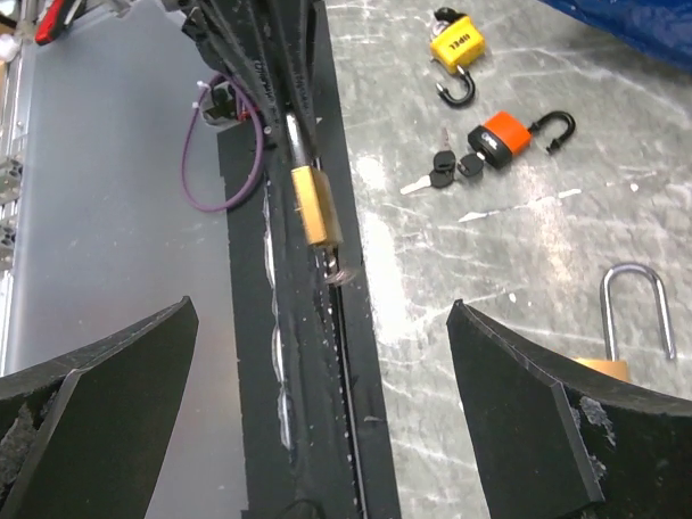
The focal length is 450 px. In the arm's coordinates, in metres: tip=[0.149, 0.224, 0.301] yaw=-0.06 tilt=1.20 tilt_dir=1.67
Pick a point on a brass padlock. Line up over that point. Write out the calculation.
Brass padlock: at (619, 364)
Spot straight below the gripper: (448, 365)
Error right in the image ~ 0.134 m
Error up in the image ~ -0.003 m
Image right, in the arm's axes = (cos(yaw), sin(yaw)) = (cos(-0.06), sin(-0.06)) = (0.998, -0.060)
Image up, in the arm's axes = (-sin(yaw), cos(yaw)) = (0.060, 0.998)
Move = error right * image right + error up * image up = 0.134 * (0.998, -0.060) + (-0.003) * (0.060, 0.998) = (0.134, -0.011) m
Target = tip + move = (0.149, 0.224) + (0.134, -0.011) = (0.283, 0.213) m
Length of the move = sqrt(0.134**2 + (-0.011)**2) = 0.134 m
Lined up before moving (within 0.02 m)? 0.134 >= 0.02, so no
